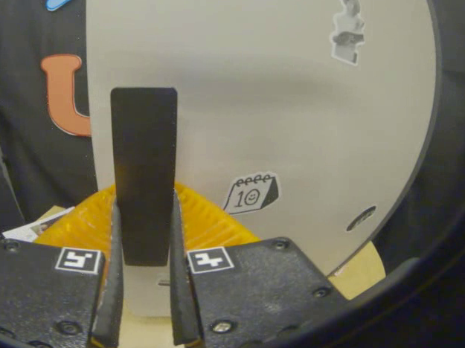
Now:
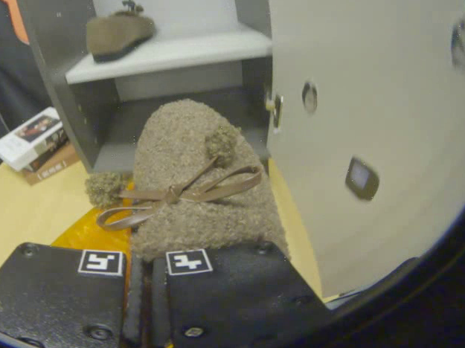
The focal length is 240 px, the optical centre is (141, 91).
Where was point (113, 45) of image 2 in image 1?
hidden
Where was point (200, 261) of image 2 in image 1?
on the gripper
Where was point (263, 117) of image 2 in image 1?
hidden
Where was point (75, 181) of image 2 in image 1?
hidden
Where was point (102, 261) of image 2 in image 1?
on the gripper
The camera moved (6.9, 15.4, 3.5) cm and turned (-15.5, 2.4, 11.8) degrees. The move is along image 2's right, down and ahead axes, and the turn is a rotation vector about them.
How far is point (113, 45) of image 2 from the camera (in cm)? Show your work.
Same point in image 1: hidden, so can't triangulate
Estimated depth ≈ 40.1 cm
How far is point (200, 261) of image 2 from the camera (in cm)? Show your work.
Same point in image 1: it moves with the camera, so can't triangulate
Estimated depth ≈ 5.7 cm
